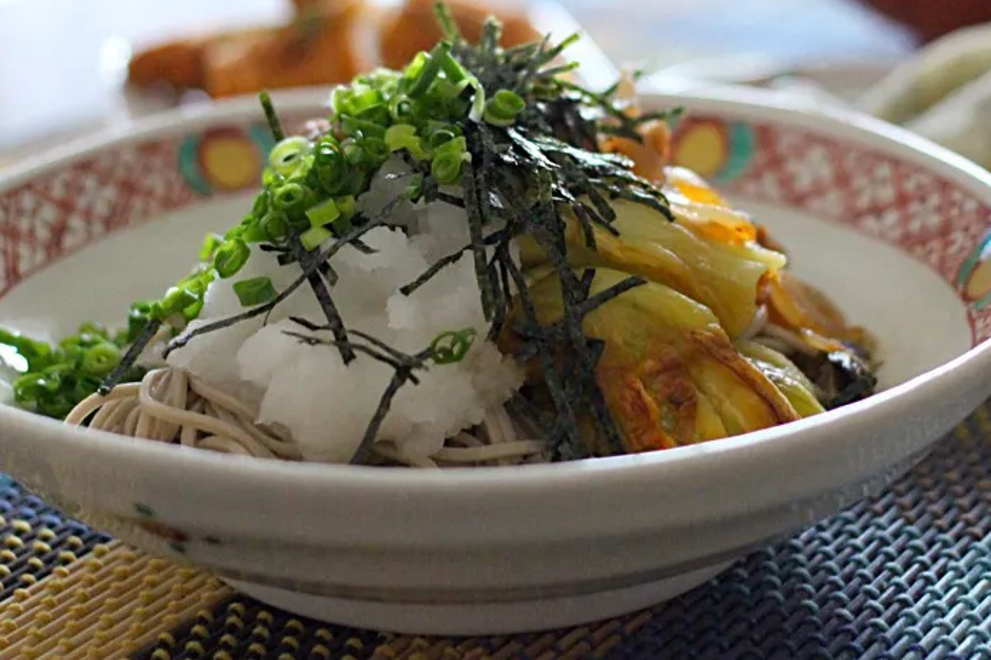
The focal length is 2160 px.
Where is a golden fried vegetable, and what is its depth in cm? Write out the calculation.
Position in the image: (668, 365)
Endpoints: (536, 282), (764, 428)
Size in the image = sqrt((764 - 536)**2 + (428 - 282)**2) = 271 px
Actual size ~ 4.7 cm
Distance from the camera = focal length * actual size / size in the image = 2160 * 4.7 / 271 = 37.5 cm
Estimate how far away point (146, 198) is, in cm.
45.7
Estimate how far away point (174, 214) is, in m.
0.460
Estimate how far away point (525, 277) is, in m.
0.385
